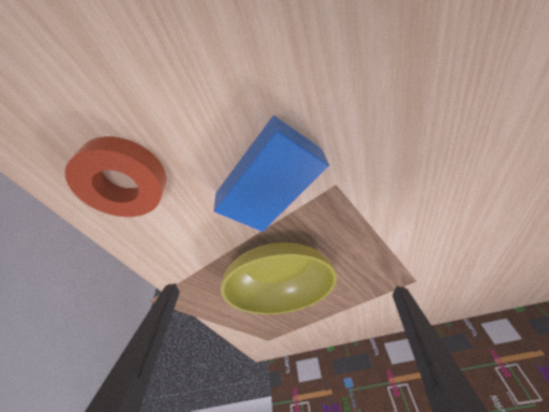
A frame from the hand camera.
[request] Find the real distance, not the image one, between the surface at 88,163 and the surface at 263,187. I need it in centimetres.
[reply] About 12.5 cm.
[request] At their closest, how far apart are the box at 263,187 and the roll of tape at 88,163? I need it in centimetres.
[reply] About 4.2 cm.
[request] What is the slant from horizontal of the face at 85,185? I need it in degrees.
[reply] About 0 deg.
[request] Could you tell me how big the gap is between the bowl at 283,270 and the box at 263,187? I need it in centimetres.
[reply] About 2.6 cm.
